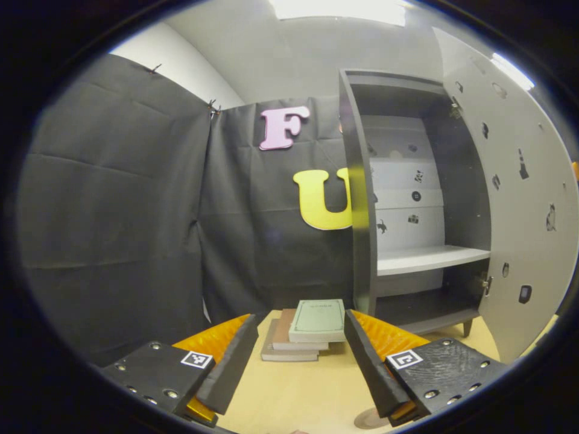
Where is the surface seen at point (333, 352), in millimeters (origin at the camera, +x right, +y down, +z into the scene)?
(135, 505, 469)

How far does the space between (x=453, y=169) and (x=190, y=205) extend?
3.978 ft

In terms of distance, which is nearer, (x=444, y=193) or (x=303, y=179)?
(x=444, y=193)

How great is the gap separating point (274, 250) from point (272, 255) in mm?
31

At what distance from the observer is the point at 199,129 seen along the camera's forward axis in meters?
1.024

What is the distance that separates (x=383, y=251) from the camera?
620mm

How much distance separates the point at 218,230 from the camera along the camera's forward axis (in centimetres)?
97.0

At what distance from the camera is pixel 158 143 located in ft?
2.393

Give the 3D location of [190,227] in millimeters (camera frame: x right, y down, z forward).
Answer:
(-531, 62, 933)

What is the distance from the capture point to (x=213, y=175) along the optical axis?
3.346 ft

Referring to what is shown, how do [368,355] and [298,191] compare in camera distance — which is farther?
[298,191]

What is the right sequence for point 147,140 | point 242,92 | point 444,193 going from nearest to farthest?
point 444,193, point 147,140, point 242,92

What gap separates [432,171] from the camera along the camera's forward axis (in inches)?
23.87

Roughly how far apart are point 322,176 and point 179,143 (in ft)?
2.664

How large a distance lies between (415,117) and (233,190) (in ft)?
3.276

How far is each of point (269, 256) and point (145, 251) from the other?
1.932 feet

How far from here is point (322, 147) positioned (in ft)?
3.114

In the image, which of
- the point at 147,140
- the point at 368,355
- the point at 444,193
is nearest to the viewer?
the point at 368,355

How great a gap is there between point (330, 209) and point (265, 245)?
37.2 cm

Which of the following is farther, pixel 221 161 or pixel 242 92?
pixel 242 92

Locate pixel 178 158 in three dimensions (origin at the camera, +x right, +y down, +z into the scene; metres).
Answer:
(-0.603, -0.356, 0.878)

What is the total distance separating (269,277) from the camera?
36.10 inches

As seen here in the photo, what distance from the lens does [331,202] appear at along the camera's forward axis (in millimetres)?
892
